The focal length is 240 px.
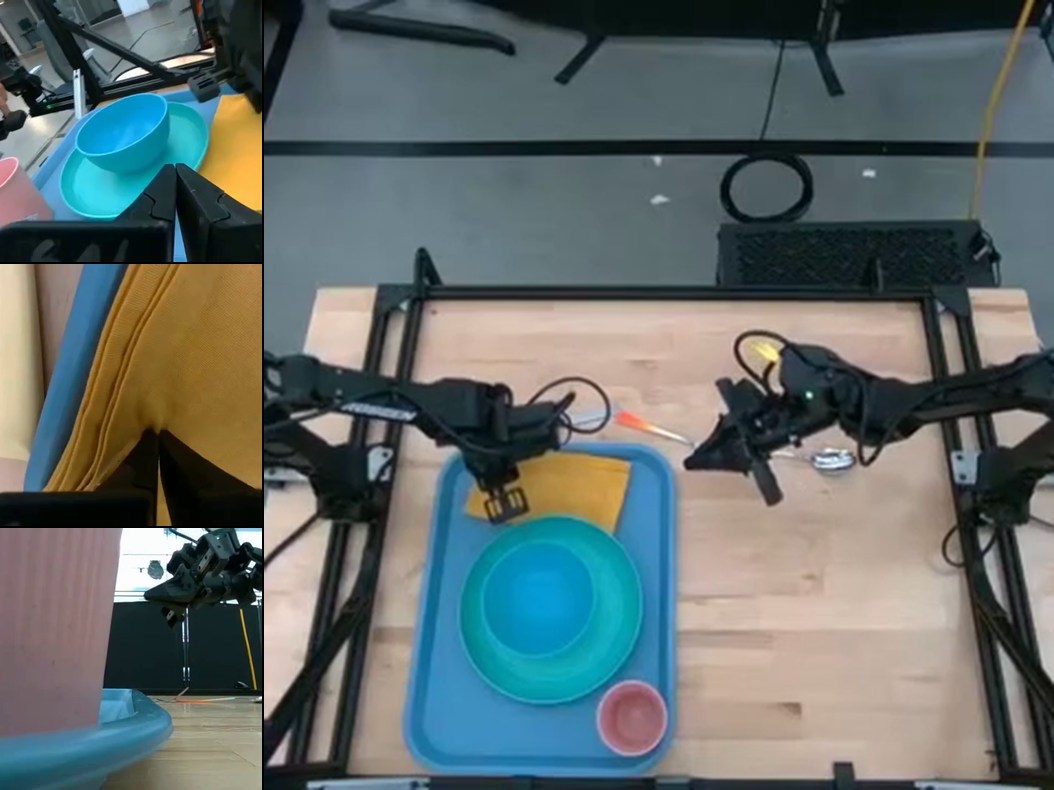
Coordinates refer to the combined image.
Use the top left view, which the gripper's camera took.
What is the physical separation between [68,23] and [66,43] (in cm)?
5.0

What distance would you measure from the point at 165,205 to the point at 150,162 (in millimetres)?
269

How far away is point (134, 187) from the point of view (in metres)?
0.341

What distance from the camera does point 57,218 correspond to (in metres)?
0.374

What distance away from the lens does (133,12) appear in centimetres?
577.2

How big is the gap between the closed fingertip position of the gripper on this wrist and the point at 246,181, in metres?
0.202

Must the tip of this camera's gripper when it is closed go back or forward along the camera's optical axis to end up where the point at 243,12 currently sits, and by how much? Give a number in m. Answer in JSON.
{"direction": "forward", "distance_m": 0.096}

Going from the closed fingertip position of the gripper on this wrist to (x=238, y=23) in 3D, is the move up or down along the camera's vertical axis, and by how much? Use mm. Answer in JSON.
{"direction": "up", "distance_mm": 120}

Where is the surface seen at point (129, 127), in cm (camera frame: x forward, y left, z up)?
(41.2, 0.1, 0.6)

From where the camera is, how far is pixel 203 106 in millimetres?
441

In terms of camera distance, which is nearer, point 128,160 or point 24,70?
point 128,160

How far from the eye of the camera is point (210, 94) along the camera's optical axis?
0.320m

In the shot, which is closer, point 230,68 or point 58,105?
point 230,68

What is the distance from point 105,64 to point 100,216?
6.524 ft

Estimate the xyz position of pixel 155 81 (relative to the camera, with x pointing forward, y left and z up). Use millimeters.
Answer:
(579, -61, 121)

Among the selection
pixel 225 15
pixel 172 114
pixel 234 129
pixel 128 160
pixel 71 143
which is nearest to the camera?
pixel 225 15

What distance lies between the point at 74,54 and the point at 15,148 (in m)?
2.437

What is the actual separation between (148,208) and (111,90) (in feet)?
1.992

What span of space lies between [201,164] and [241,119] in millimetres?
118

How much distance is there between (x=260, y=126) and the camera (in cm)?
32.7

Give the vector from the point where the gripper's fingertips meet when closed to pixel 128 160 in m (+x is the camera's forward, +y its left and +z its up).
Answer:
(0.202, 0.022, -0.019)

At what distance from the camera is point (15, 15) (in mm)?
4617

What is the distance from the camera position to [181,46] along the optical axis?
3.159 meters

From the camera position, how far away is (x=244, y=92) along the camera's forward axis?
12.87 inches

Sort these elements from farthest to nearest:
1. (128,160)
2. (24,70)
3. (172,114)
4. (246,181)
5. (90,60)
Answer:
(90,60)
(24,70)
(172,114)
(128,160)
(246,181)

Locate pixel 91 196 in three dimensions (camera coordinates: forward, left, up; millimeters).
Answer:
(356, 58, -99)

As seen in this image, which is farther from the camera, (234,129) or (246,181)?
(234,129)
